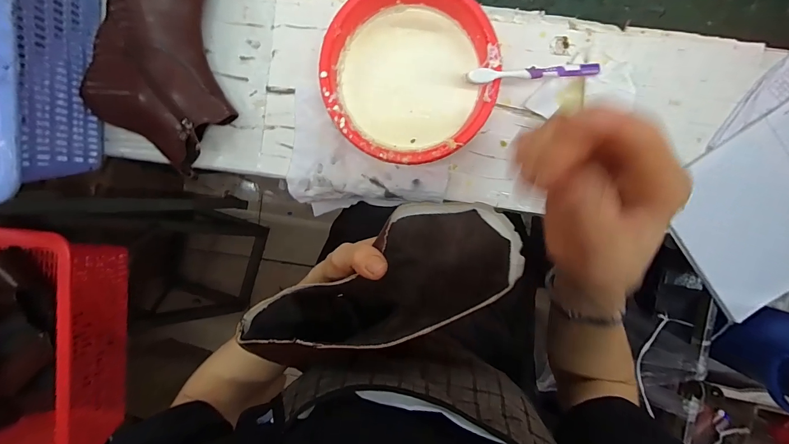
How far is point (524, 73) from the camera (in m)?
0.399
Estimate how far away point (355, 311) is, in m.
0.268
